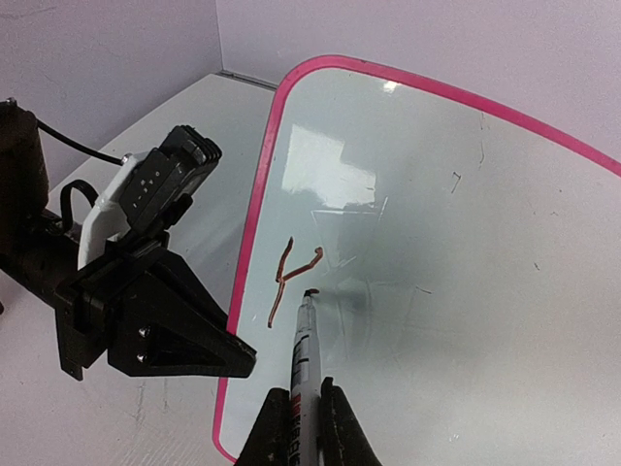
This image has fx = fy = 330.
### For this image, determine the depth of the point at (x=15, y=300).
around 31.7 centimeters

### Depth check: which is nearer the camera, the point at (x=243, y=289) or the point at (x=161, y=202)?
the point at (x=161, y=202)

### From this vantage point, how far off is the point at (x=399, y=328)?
around 15.0 centimeters

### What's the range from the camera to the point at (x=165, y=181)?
around 13.7 centimeters

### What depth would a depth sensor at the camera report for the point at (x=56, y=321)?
around 13.3 centimeters

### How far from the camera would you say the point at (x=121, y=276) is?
around 15.6 centimeters

